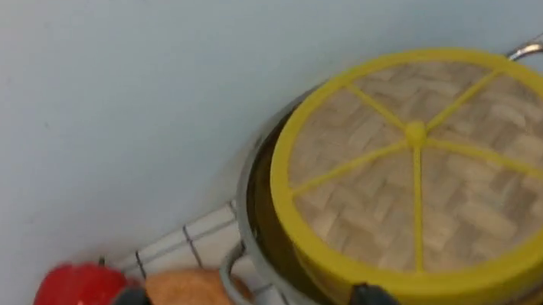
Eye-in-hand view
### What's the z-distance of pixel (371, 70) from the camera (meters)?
0.560m

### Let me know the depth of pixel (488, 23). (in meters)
0.652m

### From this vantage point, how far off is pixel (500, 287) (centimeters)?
42.1cm

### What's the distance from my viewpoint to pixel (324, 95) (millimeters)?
553mm

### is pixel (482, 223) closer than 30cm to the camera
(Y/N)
N

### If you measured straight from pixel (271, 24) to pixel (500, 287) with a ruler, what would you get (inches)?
10.0in

